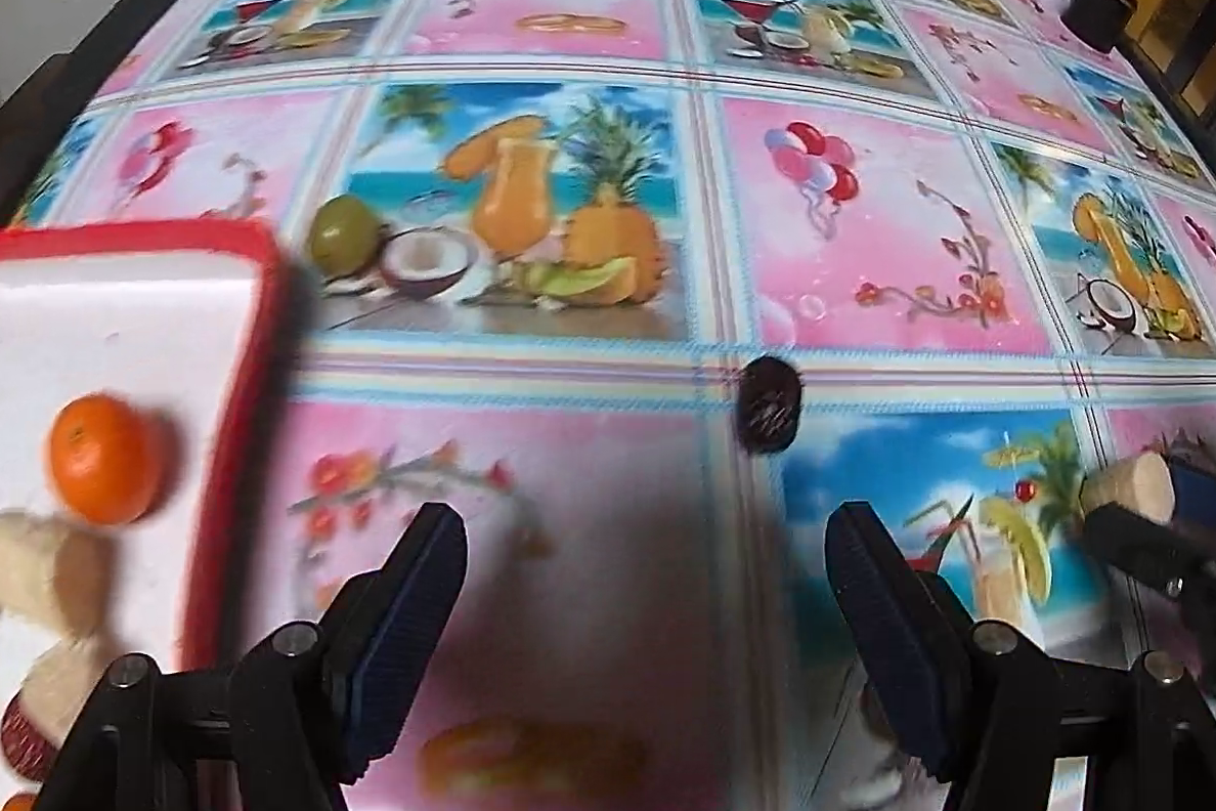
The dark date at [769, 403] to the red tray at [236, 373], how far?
About 14.1 centimeters apart.
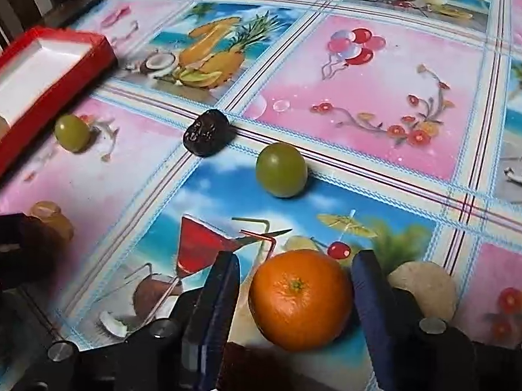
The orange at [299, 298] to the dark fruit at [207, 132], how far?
About 11.0 centimeters apart.
